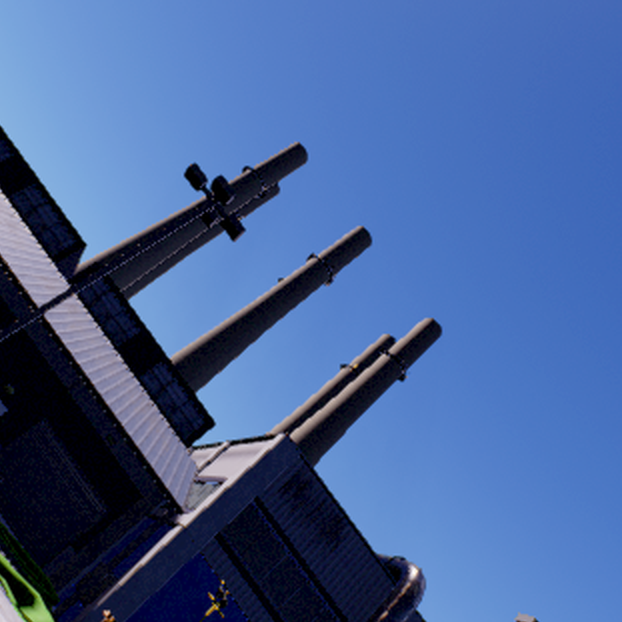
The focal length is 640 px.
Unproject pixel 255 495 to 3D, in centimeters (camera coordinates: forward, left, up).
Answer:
(2449, 218, -659)

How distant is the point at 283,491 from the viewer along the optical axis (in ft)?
82.6

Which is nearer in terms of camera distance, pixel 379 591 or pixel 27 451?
pixel 379 591

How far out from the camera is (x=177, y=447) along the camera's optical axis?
98.4 feet

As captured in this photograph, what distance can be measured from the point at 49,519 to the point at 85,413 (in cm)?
459

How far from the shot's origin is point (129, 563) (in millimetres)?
25026

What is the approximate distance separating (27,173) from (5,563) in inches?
885

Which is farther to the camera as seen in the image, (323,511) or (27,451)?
(27,451)

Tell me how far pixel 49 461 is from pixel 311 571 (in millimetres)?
12692

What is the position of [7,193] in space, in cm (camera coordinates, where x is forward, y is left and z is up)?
(3314, 1653, 648)

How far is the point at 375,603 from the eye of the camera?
25703 millimetres

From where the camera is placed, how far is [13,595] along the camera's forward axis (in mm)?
18684

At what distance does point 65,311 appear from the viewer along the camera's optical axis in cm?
2721

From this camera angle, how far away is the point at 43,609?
62.1ft

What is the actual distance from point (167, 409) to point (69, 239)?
1064 cm

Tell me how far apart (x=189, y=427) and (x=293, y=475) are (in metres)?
10.9

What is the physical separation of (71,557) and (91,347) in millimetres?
9031

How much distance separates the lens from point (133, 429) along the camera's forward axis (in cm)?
2547

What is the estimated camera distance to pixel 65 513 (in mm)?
28866

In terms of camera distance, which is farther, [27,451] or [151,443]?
[27,451]

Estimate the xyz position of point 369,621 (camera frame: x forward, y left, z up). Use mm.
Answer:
(24632, -1937, -10869)
